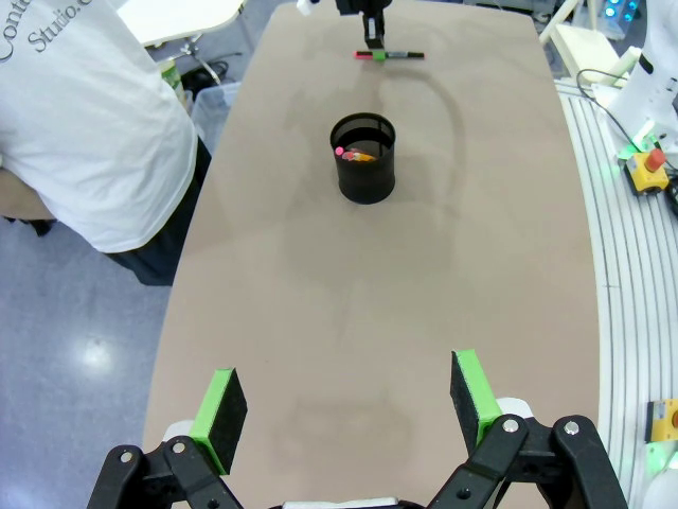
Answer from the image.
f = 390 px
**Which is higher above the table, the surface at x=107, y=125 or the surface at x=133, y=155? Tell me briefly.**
Of the surface at x=107, y=125 and the surface at x=133, y=155, the surface at x=107, y=125 is higher.

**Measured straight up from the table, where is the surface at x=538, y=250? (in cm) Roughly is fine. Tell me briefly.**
Relative to the table, the height of the surface at x=538, y=250 is 0 centimetres.

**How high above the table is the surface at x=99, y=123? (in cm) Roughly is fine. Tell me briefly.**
Measured up from the table, the surface at x=99, y=123 is at 14 centimetres.

